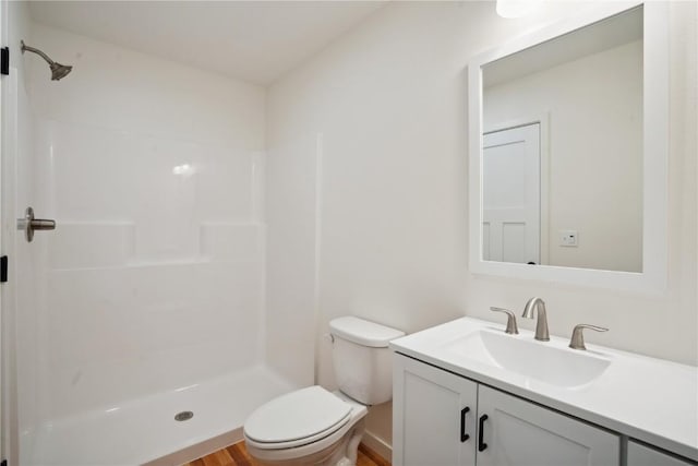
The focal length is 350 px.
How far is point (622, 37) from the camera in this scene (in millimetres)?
1088

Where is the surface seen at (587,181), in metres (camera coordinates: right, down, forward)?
(0.79, -0.17, 1.17)

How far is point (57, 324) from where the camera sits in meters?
2.08

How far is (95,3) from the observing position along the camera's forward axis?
6.04 feet

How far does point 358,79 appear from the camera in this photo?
79.1 inches

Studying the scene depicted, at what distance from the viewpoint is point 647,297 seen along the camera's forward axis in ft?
3.43

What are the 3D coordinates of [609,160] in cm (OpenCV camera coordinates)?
(83, -23, 112)

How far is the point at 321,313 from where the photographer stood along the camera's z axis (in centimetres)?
230

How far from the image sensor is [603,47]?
1131 mm

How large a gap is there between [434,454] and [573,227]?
2.84ft

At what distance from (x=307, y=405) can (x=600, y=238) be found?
134 cm

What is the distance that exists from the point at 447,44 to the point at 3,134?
1.71 metres

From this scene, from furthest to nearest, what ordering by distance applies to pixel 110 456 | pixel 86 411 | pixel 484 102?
pixel 86 411 → pixel 110 456 → pixel 484 102

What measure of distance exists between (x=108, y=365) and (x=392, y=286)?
1.89 m

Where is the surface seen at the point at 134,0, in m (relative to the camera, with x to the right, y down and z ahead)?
(-1.10, -1.20, 1.81)

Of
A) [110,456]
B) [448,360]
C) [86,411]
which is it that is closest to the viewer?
[448,360]

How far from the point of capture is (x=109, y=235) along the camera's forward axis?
7.32ft

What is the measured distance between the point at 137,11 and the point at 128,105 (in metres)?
0.63

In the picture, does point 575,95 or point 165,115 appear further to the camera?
point 165,115

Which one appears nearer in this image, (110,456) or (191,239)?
(110,456)

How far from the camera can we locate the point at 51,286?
206cm

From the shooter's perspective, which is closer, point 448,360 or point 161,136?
point 448,360

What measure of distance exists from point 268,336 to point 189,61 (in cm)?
212
